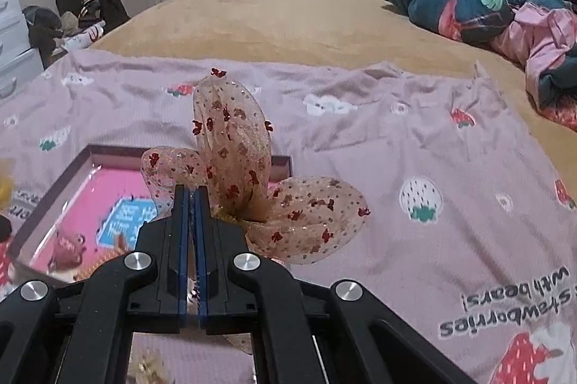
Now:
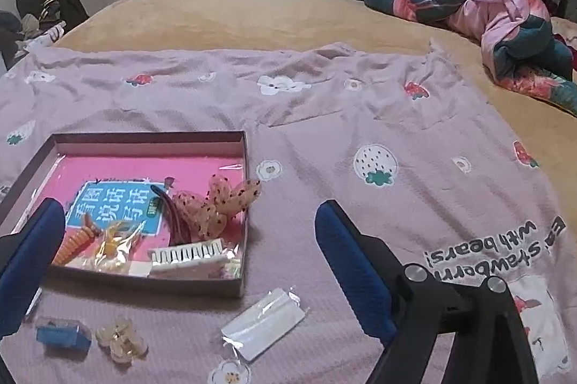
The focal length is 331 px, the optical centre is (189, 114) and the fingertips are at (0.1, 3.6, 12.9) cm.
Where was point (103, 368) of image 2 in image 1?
out of view
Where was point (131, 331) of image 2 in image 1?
[158, 364]
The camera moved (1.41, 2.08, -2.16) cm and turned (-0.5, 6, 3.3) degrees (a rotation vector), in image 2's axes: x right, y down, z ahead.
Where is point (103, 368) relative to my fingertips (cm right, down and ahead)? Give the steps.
In image 1: out of view, so can't triangulate
Depth by eye ≈ 22.0 cm
Right of the camera ≈ -7.6 cm
Down from the camera ≈ 22.4 cm
From the fingertips = (right, down, depth) - fingertips = (-7.6, 22.4, 22.0) - (0.1, 3.6, 12.9) = (-7.7, 18.8, 9.1) cm
Between the fingers? no
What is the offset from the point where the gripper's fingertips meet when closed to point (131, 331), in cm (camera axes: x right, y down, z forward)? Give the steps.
In image 1: (158, 364)
Lens distortion: too large to triangulate
Depth by eye ≈ 23.3 cm
Right of the camera ≈ -5.0 cm
Down from the camera ≈ 18.4 cm
From the fingertips = (right, down, depth) - fingertips = (-5.0, 18.4, 23.3) - (0.1, 3.6, 12.9) = (-5.1, 14.8, 10.4) cm
Between the fingers? no
